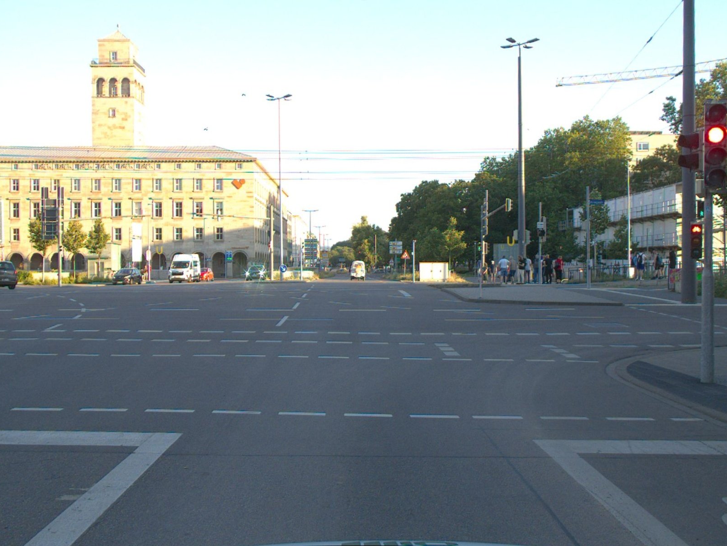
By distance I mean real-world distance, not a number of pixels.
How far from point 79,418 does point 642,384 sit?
7208 millimetres

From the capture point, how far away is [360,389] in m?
9.30

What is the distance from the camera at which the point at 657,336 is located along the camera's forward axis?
15.7m

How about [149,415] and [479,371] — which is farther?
[479,371]

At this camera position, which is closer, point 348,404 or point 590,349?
point 348,404

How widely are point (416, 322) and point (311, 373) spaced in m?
8.27

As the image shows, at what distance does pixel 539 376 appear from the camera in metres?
10.6

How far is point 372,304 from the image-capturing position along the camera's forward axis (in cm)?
2519

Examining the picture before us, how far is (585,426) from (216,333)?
10.2 m

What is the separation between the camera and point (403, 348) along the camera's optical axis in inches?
541

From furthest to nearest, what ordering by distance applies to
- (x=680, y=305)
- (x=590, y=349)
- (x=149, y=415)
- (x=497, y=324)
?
1. (x=680, y=305)
2. (x=497, y=324)
3. (x=590, y=349)
4. (x=149, y=415)

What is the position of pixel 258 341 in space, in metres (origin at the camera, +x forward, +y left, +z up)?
(14.45, 2.07, -1.29)

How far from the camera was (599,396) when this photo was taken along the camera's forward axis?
29.7 ft

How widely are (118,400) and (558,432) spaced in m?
4.82

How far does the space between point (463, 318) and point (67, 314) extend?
11.5 metres

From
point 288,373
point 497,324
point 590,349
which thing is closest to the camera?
point 288,373

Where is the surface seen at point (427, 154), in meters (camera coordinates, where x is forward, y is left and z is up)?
(36.48, -3.19, 5.64)

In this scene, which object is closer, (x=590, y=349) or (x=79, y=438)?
(x=79, y=438)

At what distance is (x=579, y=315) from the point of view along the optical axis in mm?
20271

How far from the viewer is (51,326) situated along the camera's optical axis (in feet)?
56.8

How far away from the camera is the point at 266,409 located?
26.1 feet

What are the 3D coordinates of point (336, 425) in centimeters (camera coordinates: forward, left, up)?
(742, 28, -146)

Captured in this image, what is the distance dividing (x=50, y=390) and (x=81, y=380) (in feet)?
2.12
